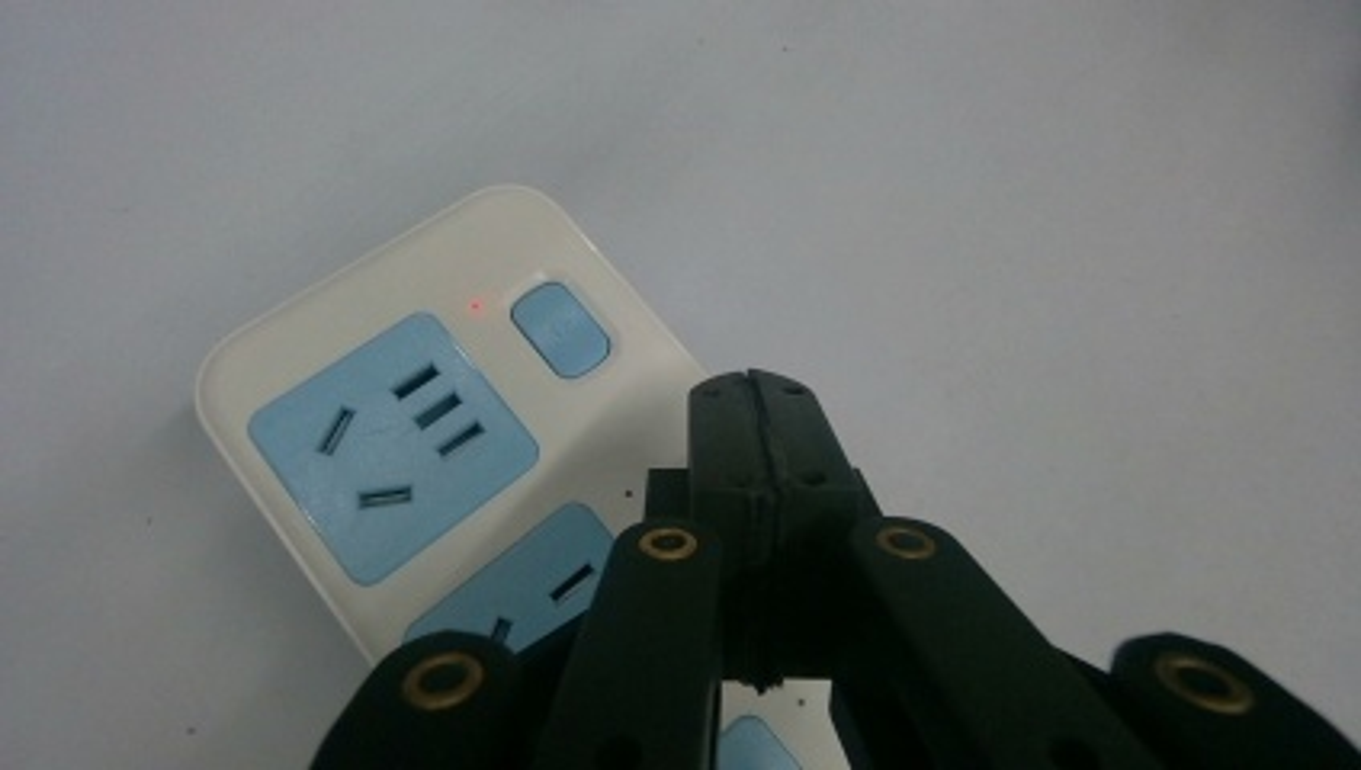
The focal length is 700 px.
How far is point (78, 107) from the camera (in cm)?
15.4
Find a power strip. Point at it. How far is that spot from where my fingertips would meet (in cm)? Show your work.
Where the fingertips would meet: at (740, 431), depth ~ 11.4 cm
Power strip: at (441, 409), depth ~ 11.5 cm
Forward = object depth - fingertip depth = 11.5 - 11.4 = 0.1 cm
Right of the fingertips ~ -4.9 cm
Down from the fingertips ~ -0.4 cm
Distance = sqrt(forward**2 + right**2 + down**2) = sqrt(0.1**2 + (-4.9)**2 + (-0.4)**2) = 4.9 cm
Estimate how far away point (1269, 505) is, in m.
0.166
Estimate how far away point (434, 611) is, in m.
0.104
